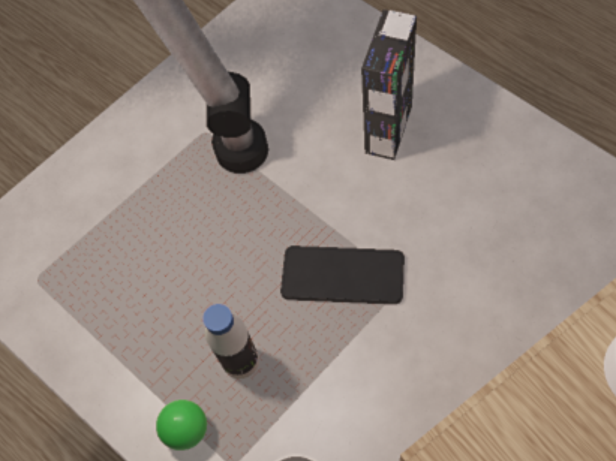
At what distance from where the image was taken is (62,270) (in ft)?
3.28

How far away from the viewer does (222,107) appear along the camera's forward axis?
3.068 ft

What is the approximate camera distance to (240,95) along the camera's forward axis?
95.0cm

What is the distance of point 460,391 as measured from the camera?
2.873ft

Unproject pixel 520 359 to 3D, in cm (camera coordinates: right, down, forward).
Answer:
(17.6, 10.7, 61.3)

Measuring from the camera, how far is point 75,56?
2.42m

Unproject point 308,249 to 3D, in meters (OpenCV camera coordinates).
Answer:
(0.000, 0.024, 0.974)

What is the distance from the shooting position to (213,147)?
1031mm

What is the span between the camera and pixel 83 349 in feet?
3.10

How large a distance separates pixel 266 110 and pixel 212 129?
0.15 m

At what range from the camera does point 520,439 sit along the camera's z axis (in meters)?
0.58

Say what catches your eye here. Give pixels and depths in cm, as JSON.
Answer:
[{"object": "box", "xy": [388, 83], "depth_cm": 89.7}, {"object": "phone", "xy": [342, 274], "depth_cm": 95.2}, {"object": "bottle", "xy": [230, 342], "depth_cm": 81.2}, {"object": "ball", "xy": [182, 425], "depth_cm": 83.2}]
